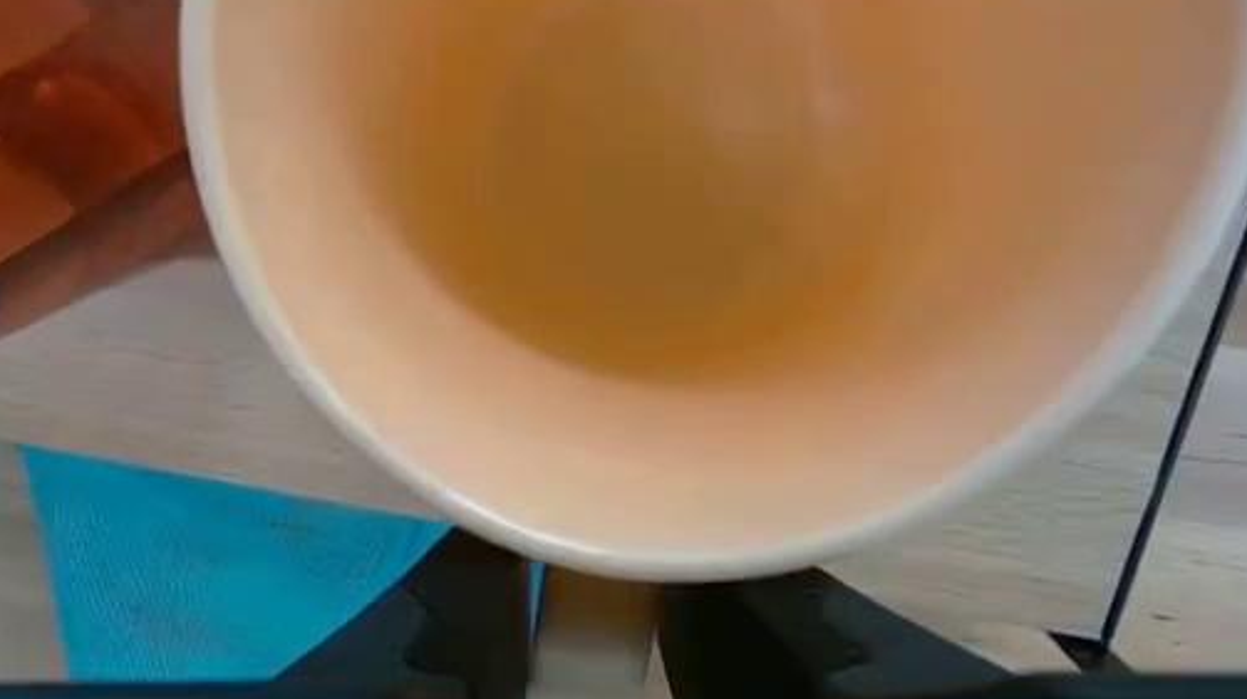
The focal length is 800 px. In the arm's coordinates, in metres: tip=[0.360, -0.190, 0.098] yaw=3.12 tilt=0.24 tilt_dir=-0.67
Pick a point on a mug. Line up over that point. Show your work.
Mug: at (717, 214)
Where the gripper would land: (644, 365)
Error right in the picture ≈ 0.015 m
Error up in the picture ≈ 0.040 m
Picture right, in the arm's axes = (cos(yaw), sin(yaw)) = (cos(3.12), sin(3.12)) = (-1.000, 0.022)
Picture up, in the arm's axes = (-sin(yaw), cos(yaw)) = (-0.022, -1.000)
Move = error right × picture right + error up × picture up = 0.015 × (-1.000, 0.022) + 0.040 × (-0.022, -1.000) = (-0.016, -0.040) m
New position = tip + move = (0.360, -0.190) + (-0.016, -0.040) = (0.344, -0.230) m
Length of the move = √((-0.016)² + (-0.040)²) = 0.043 m
Lined up to begin with (within 0.02 m)? 0.043 ≥ 0.02, so no
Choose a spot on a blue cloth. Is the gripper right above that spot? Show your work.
Blue cloth: at (211, 573)
Where the gripper would land: (644, 365)
Error right in the picture ≈ -0.114 m
Error up in the picture ≈ -0.057 m
Picture right, in the arm's axes = (cos(yaw), sin(yaw)) = (cos(3.12), sin(3.12)) = (-1.000, 0.022)
Picture up, in the arm's axes = (-sin(yaw), cos(yaw)) = (-0.022, -1.000)
Move = error right × picture right + error up × picture up = -0.114 × (-1.000, 0.022) + (-0.057) × (-0.022, -1.000) = (0.115, 0.054) m
New position = tip + move = (0.360, -0.190) + (0.115, 0.054) = (0.475, -0.136) m
Length of the move = √(0.115² + 0.054²) = 0.127 m
Lined up (within 0.02 m)? 0.127 ≥ 0.02, so no
